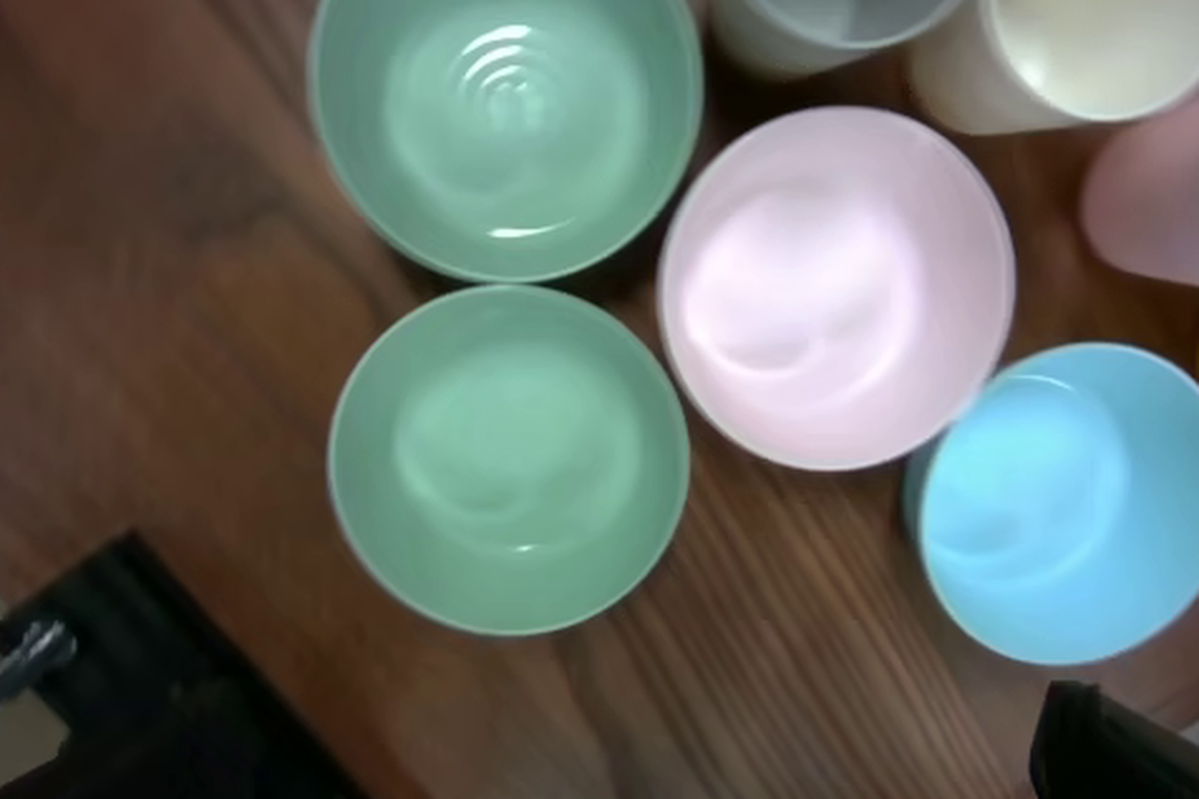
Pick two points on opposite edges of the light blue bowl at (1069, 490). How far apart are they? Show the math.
True size ≈ 12.0 cm
Edges: (959, 624), (1195, 387)
Size in pixels = √((1195 - 959)² + (624 - 387)²) = 334 px
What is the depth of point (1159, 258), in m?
0.282
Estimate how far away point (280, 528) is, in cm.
31.8
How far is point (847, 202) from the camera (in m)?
0.312
